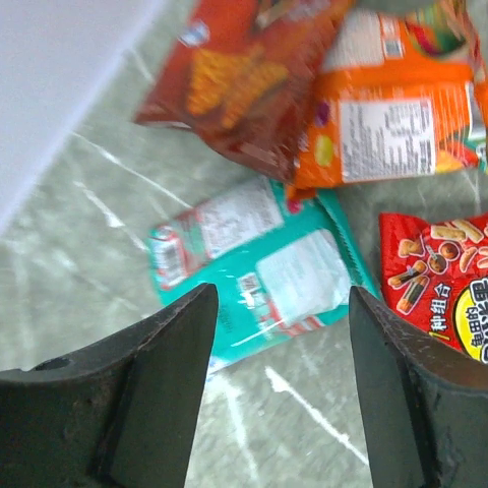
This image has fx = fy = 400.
Seen from the camera, the teal packet located at <259, 264> lies at a depth of 0.273 meters.
Distance from the fingertips to the red nut-mix packet located at <487, 295>: 0.130 meters.
Along the tool axis, the small orange packet located at <395, 113> sits beyond the tool tip by 0.148 meters.
The horizontal offset in the image from the tool tip to the teal packet located at <259, 264> is 0.028 meters left.
